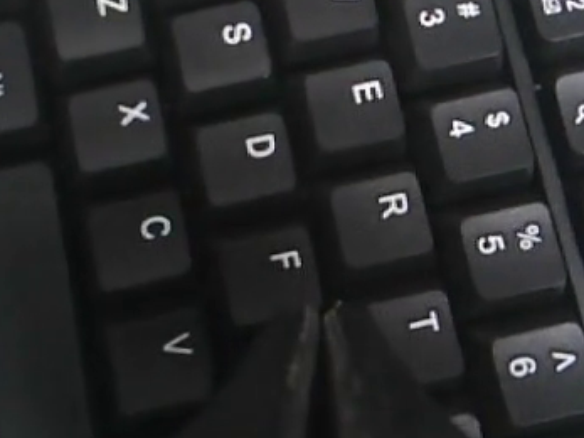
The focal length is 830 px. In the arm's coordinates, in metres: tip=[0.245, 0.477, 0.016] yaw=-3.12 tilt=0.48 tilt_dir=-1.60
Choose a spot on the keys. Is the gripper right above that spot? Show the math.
Keys: pixel (261, 26)
Spot straight below the gripper: (317, 402)
Error right in the image ≈ -0.011 m
Error up in the image ≈ 0.059 m
Image right, in the arm's axes = (cos(yaw), sin(yaw)) = (cos(-3.12), sin(-3.12)) = (-1.000, -0.022)
Image up, in the arm's axes = (-sin(yaw), cos(yaw)) = (0.022, -1.000)
Move = error right × image right + error up × image up = -0.011 × (-1.000, -0.022) + 0.059 × (0.022, -1.000) = (0.012, -0.059) m
Target = tip + move = (0.245, 0.477) + (0.012, -0.059) = (0.257, 0.418) m
Length of the move = √(0.012² + (-0.059)²) = 0.060 m
Lined up (within 0.02 m)? 0.060 ≥ 0.02, so no
